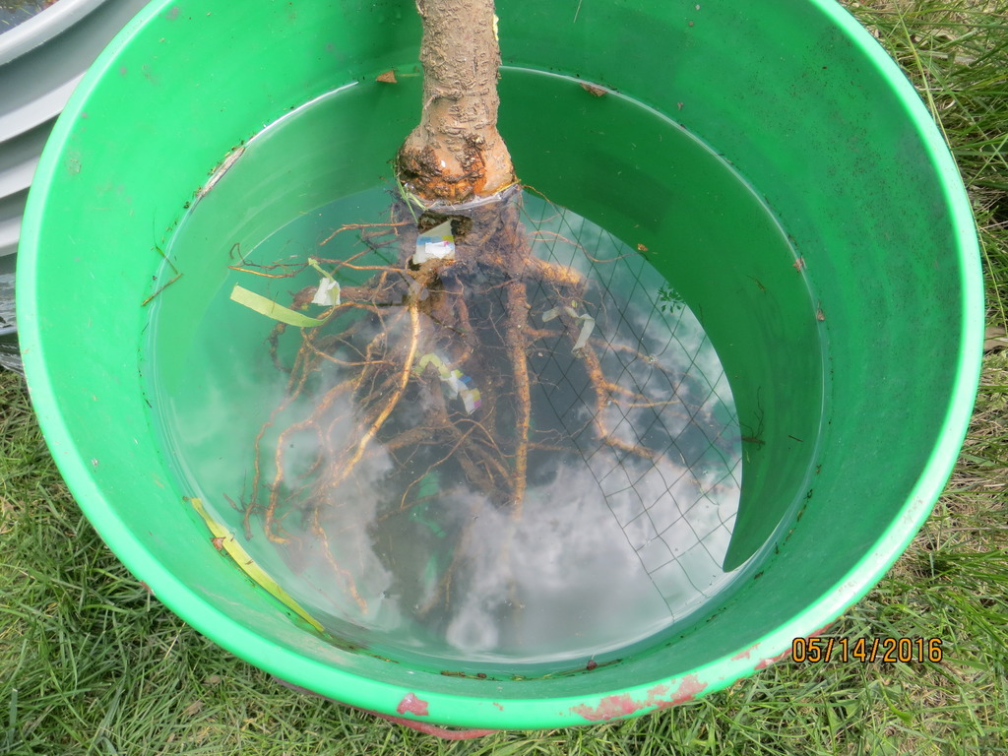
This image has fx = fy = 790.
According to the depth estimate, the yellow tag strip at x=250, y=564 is 46.7 centimetres from the camera.
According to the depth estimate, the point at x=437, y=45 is 51.2 centimetres from the camera.
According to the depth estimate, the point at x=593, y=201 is 63.9 centimetres from the camera.
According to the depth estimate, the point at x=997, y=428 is 60.3 centimetres from the camera.
